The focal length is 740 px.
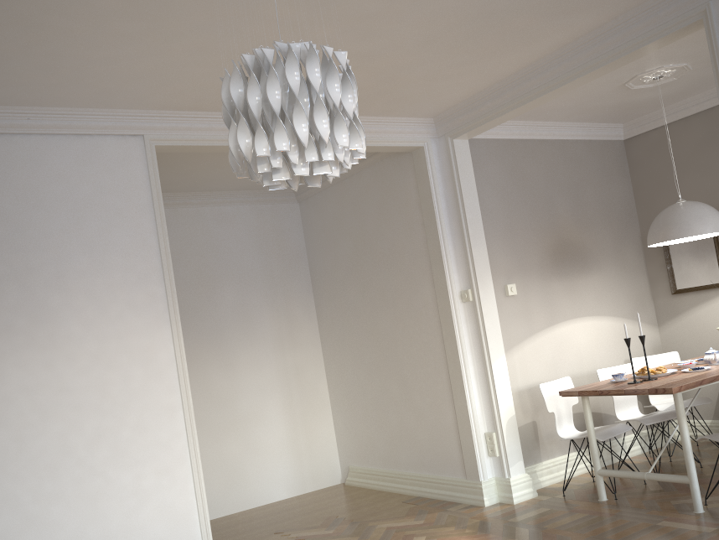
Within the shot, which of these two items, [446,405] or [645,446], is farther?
[645,446]

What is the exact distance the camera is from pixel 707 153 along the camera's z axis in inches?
238

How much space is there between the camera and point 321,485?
675 cm

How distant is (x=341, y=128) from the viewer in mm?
1814

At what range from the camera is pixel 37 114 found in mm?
3970

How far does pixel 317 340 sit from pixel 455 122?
261 centimetres

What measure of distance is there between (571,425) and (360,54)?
308cm

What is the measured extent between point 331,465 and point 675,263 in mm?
3520

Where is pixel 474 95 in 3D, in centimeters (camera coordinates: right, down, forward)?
(77, -117, 502)

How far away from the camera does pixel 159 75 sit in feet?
12.4

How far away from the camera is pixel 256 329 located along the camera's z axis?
6.66m

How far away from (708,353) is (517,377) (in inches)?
51.6

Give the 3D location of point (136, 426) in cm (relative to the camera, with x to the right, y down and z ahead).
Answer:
(-123, 86, 404)

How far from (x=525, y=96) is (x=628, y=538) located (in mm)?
2701

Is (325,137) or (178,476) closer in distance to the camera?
(325,137)

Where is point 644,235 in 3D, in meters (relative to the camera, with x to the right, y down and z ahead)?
(2.51, -0.30, 6.59)

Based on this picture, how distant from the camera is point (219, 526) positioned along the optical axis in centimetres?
587

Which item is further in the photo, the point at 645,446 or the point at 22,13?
the point at 645,446

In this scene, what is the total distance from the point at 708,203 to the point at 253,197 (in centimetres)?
387

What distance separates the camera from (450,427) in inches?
216

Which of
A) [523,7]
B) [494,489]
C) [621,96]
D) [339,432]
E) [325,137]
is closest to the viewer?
[325,137]

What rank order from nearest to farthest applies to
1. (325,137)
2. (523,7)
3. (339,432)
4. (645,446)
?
(325,137) < (523,7) < (645,446) < (339,432)

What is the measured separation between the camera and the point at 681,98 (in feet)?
19.8
